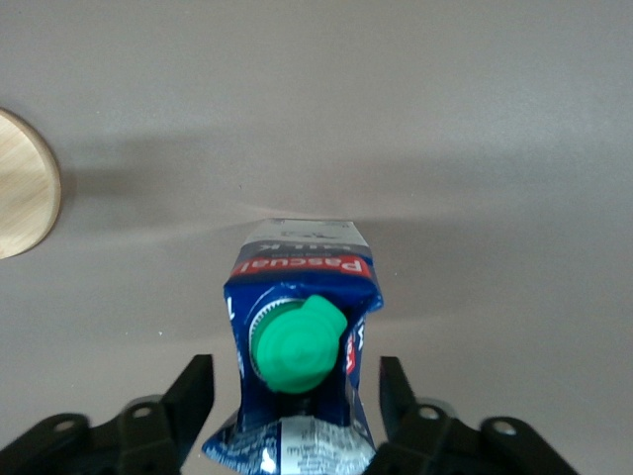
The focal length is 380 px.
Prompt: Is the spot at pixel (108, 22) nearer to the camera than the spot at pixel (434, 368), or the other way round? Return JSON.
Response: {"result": "spot at pixel (108, 22)"}

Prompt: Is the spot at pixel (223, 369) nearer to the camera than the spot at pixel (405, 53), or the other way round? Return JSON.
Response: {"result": "spot at pixel (405, 53)"}

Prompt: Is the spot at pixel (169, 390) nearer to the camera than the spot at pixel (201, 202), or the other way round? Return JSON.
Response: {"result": "spot at pixel (169, 390)"}

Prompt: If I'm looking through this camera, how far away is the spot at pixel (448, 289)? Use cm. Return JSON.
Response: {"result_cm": 34.1}

